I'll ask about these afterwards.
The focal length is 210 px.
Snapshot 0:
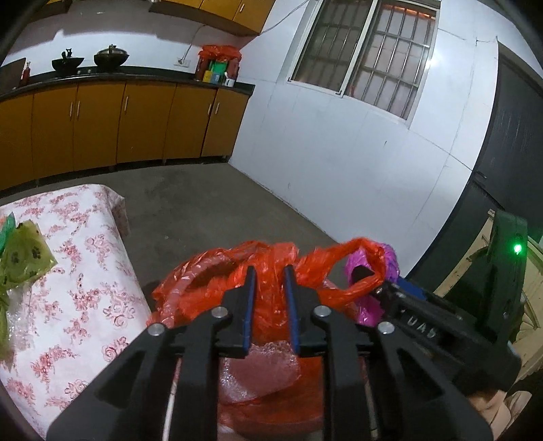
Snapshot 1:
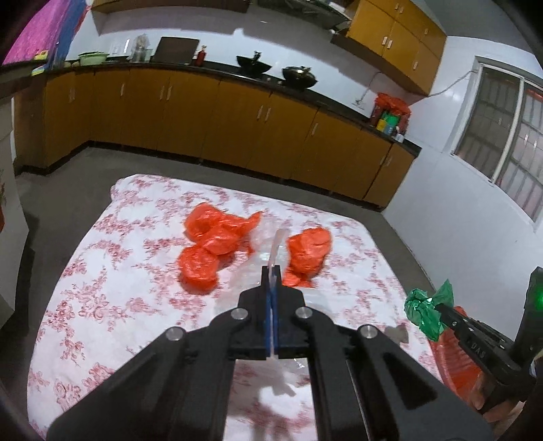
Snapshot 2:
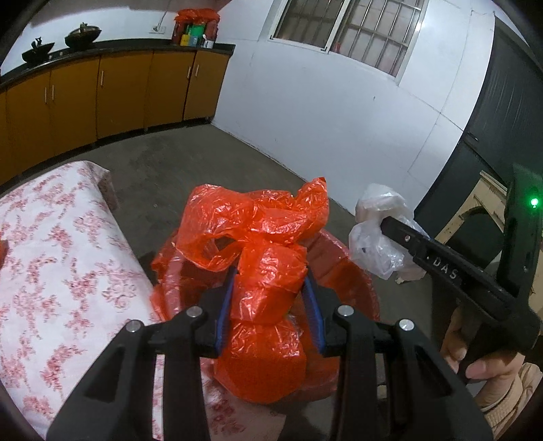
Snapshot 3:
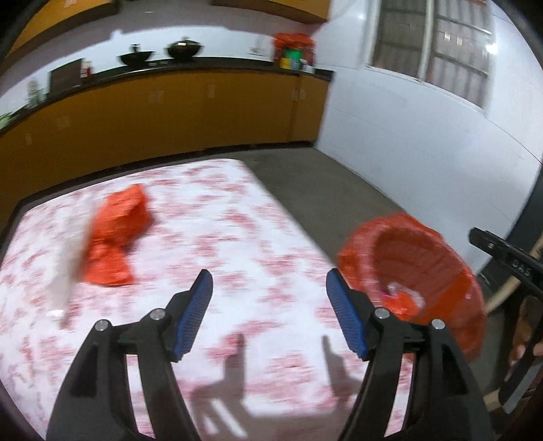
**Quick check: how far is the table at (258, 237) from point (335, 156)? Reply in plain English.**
Going straight from the table at (258, 237) to point (335, 156) covers 1.860 metres.

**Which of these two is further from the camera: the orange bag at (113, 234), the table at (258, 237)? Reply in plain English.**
In this photo, of the orange bag at (113, 234) and the table at (258, 237), the more distant one is the table.

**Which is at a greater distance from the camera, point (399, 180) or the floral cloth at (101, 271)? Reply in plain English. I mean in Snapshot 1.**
Of point (399, 180) and the floral cloth at (101, 271), the one farther from the camera is point (399, 180).

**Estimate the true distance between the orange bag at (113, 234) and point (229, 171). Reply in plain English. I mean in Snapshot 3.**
The direct distance between the orange bag at (113, 234) and point (229, 171) works out to 0.252 metres.

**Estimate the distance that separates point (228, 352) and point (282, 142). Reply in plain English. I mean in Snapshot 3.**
The estimated distance from point (282, 142) to point (228, 352) is 1.918 metres.

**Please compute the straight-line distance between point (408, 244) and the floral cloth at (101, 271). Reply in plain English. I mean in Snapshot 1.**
Taking depth into account, point (408, 244) and the floral cloth at (101, 271) are 2.109 metres apart.

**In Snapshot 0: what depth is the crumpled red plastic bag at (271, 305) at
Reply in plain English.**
The image puts the crumpled red plastic bag at (271, 305) at a depth of 0.114 metres.

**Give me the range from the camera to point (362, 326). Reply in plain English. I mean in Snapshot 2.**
The distance from the camera to point (362, 326) is 0.064 metres.

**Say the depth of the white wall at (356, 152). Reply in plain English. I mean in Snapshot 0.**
Along the camera's viewing axis, the white wall at (356, 152) is 1.238 metres out.

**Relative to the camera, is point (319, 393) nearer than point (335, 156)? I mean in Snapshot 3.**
yes

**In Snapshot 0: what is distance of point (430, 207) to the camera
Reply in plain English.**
Relative to the camera, point (430, 207) sits at a depth of 0.974 metres.

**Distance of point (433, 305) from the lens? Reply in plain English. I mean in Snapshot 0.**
From the lens, point (433, 305) is about 0.106 metres away.

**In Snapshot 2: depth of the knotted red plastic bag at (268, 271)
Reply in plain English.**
The distance from the camera to the knotted red plastic bag at (268, 271) is 0.102 metres.

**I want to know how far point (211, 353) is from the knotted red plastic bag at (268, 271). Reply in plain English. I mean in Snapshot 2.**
The real-world distance between point (211, 353) and the knotted red plastic bag at (268, 271) is approximately 0.051 metres.

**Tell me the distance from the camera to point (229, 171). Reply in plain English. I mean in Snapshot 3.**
The z-distance from the camera to point (229, 171) is 0.392 metres.

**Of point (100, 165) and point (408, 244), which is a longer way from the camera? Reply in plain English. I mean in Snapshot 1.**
For point (100, 165) versus point (408, 244), the deeper object is point (408, 244).

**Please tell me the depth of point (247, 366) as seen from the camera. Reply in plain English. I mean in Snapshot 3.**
The distance from the camera to point (247, 366) comes out to 0.144 metres.

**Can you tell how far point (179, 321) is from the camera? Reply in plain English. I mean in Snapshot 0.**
The image puts point (179, 321) at a depth of 0.193 metres.

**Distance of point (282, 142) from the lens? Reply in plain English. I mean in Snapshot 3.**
From where the picture was taken, point (282, 142) is about 1.860 metres away.

